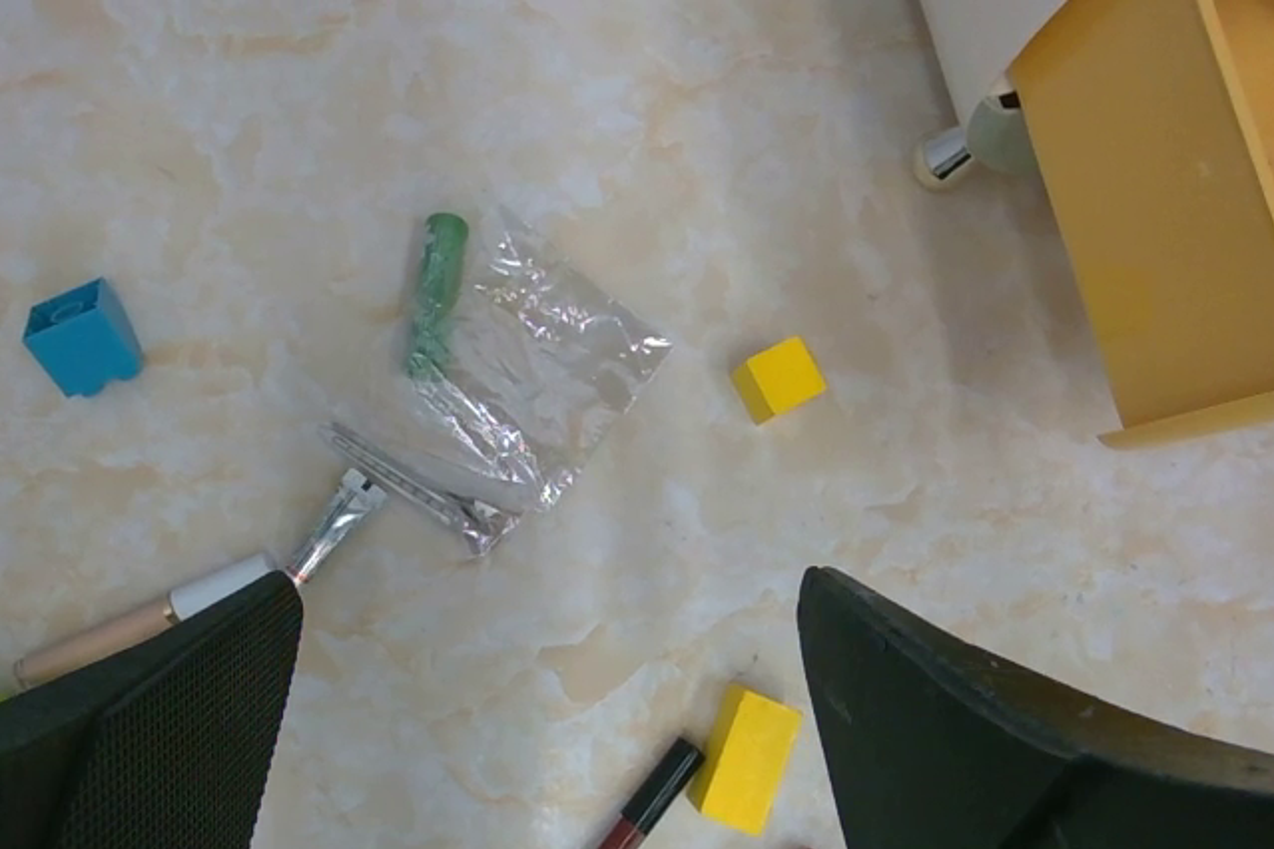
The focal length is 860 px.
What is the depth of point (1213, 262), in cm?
22.1
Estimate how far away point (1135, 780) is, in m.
0.065
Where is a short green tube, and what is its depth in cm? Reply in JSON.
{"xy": [435, 295], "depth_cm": 35.2}
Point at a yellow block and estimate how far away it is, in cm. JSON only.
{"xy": [744, 758], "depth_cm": 32.6}
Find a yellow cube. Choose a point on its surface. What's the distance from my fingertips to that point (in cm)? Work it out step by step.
Where the fingertips would meet: pixel (548, 590), depth: about 14.9 cm
Yellow cube: pixel (778, 379), depth: about 34.4 cm
Forward = object depth - fingertip depth = 34.4 - 14.9 = 19.5 cm
Right of the fingertips: about 9.2 cm
Down from the fingertips: about -5.9 cm
Straight-line distance = sqrt(forward^2 + right^2 + down^2) = sqrt(19.5^2 + 9.2^2 + (-5.9)^2) = 22.4 cm
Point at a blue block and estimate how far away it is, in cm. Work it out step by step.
Pixel: (82, 335)
Edges: (60, 295), (102, 390)
Apparent size = sqrt((102 - 60)^2 + (390 - 295)^2) = 104 px
Real size: about 4.3 cm
Distance = focal length * real size / apparent size = 860 * 4.3 / 104 = 35.6 cm
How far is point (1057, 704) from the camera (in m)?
0.088
